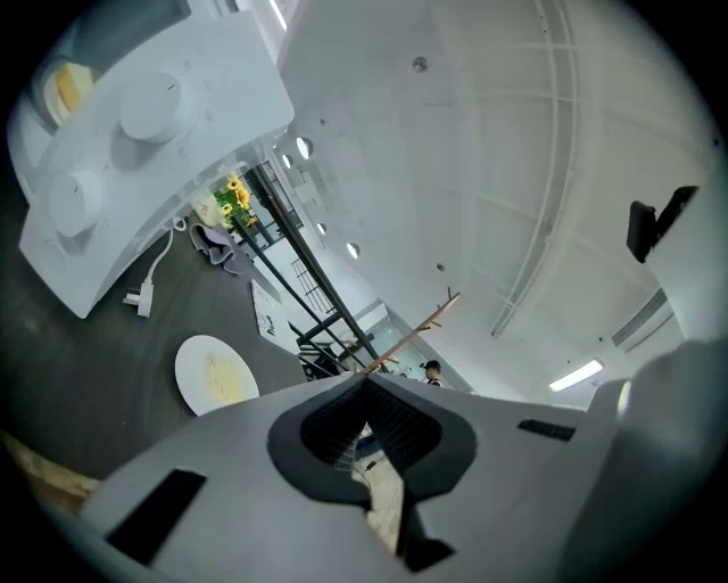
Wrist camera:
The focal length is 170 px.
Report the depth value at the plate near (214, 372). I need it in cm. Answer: Approx. 19.5 cm.
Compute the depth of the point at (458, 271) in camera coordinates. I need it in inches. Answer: Approx. 138.2 in.
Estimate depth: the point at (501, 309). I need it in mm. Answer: Approx. 2973 mm.
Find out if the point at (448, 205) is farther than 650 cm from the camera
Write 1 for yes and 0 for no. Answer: 0
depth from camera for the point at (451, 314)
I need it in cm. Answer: Approx. 401.2 cm.
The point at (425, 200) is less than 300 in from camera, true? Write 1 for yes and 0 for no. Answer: 1
